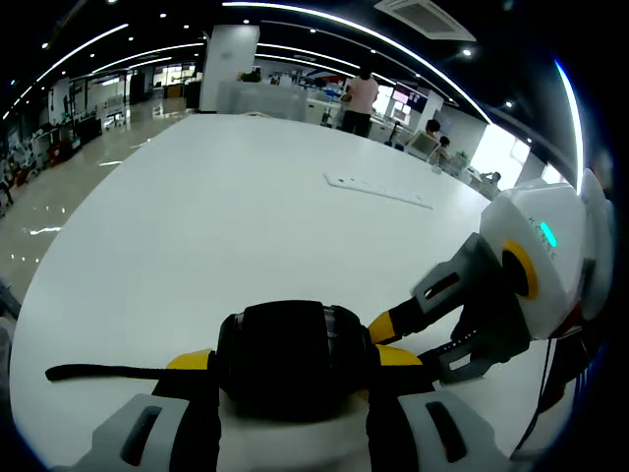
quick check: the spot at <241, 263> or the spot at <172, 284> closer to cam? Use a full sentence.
Comparing the spot at <241, 263> and the spot at <172, 284>, the smaller distance from the camera belongs to the spot at <172, 284>.
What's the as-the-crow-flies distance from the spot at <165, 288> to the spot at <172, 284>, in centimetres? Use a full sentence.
distance from the spot at <165, 288> to the spot at <172, 284> is roughly 0.8cm
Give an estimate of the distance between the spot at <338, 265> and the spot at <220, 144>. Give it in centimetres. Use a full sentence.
Measured in 3D, the distance from the spot at <338, 265> to the spot at <220, 144> is 40.8cm.
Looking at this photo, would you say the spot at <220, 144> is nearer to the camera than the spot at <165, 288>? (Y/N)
N
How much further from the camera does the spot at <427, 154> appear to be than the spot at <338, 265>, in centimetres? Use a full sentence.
Taking the spot at <338, 265> as the reference, the spot at <427, 154> is farther away by 243.3cm.
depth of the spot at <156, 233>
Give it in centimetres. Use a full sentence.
The scene depth at the spot at <156, 233> is 20.3cm.
